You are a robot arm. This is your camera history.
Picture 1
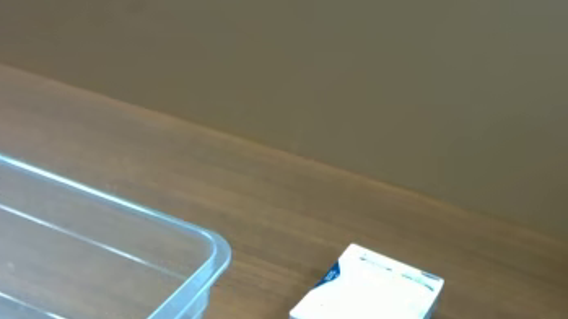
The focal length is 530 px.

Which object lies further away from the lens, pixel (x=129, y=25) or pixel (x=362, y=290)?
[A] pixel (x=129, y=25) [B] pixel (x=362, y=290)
[A]
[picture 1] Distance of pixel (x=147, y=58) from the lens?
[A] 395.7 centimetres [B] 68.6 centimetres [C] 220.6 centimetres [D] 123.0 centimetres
[B]
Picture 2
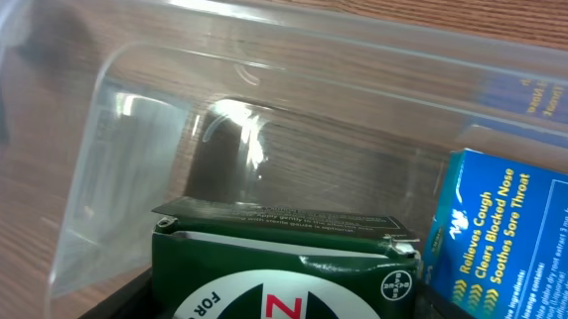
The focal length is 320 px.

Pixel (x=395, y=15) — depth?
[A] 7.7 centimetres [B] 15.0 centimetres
[B]
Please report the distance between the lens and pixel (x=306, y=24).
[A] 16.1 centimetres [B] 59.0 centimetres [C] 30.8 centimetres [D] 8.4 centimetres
[A]
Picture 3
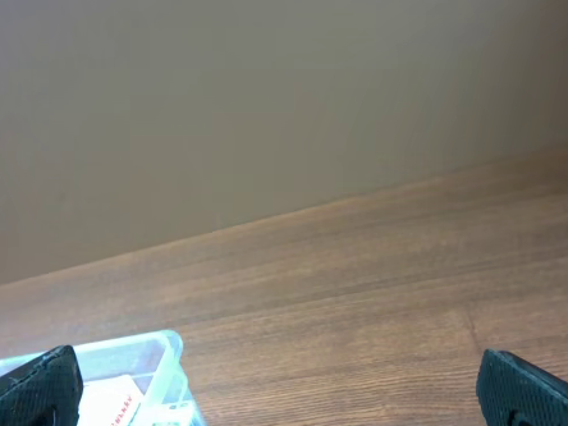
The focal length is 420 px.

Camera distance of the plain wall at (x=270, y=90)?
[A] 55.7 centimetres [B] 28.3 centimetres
[A]
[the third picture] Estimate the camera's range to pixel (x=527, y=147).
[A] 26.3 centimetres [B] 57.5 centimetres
[B]
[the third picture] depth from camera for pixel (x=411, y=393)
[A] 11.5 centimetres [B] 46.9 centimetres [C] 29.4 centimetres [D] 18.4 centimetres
[C]
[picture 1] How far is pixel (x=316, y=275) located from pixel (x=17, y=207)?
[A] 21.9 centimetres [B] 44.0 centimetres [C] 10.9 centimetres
[A]
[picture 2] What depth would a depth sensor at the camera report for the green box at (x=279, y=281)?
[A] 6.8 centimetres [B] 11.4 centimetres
[A]
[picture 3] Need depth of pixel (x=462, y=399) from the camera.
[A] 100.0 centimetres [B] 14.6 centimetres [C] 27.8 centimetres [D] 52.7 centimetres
[C]
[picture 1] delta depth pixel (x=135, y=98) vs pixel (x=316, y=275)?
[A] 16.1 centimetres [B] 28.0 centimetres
[B]
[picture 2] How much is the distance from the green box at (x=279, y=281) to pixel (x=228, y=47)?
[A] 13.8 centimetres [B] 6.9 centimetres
[A]
